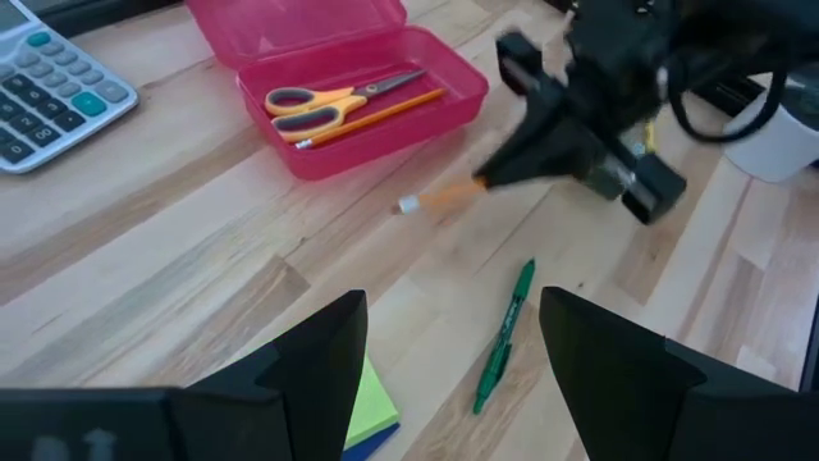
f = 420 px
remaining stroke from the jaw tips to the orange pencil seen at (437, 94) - 38.7 centimeters
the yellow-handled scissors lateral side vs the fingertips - left
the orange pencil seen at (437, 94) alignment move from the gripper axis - right by 1.4 centimeters, up by 4.6 centimeters
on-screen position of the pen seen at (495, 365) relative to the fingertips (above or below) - below
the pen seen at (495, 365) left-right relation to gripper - right
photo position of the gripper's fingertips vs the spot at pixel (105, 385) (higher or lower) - higher
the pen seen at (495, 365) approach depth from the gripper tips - 16.9 centimeters
